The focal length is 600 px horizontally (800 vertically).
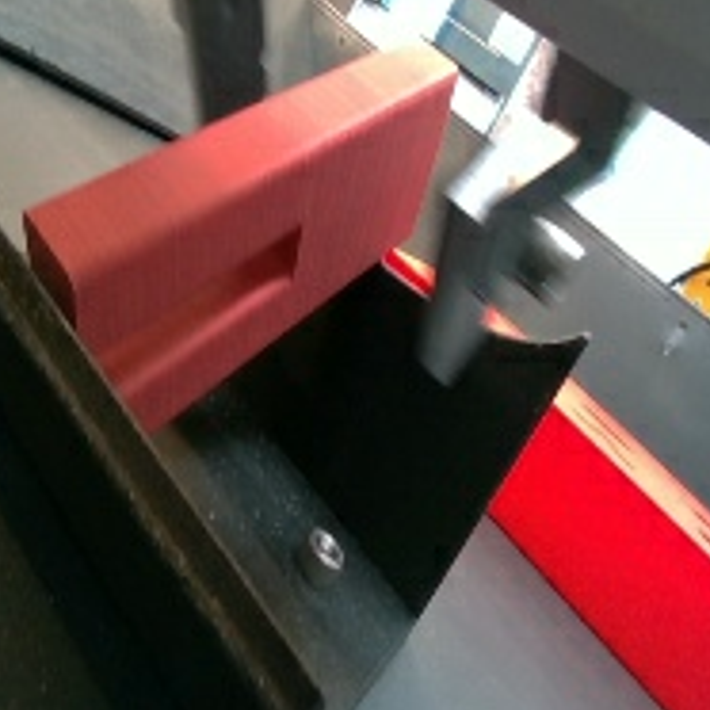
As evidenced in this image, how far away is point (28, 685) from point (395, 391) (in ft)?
0.33

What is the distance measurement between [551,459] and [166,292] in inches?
8.60

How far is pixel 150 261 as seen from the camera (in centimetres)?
9.4

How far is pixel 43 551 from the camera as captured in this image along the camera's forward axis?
101 millimetres

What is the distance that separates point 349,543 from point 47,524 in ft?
0.26

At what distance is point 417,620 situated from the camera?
6.29 inches

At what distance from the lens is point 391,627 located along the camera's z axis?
5.79 inches

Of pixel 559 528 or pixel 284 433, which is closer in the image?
pixel 284 433

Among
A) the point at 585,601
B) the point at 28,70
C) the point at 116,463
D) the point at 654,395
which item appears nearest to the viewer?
the point at 116,463

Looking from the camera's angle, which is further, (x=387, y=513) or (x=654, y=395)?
(x=654, y=395)

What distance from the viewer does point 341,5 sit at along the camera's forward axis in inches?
58.79

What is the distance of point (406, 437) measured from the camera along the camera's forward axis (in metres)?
0.16

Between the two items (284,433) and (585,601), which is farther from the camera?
(585,601)

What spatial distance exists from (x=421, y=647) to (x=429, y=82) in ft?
0.36

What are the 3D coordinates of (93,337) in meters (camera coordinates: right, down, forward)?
(-0.042, -0.002, 0.093)

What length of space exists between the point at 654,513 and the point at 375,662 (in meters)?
0.18

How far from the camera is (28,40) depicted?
0.30 m

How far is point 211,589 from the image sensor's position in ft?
0.21

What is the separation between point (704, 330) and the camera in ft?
1.74

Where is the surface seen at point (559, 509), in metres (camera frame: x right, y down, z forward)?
(0.091, 0.052, 0.276)

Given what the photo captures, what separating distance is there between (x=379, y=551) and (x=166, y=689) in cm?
7.4

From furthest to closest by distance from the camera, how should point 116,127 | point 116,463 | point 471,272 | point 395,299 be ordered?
point 116,127, point 395,299, point 471,272, point 116,463

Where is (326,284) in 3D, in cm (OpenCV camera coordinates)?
(-0.7, -1.3, 14.5)
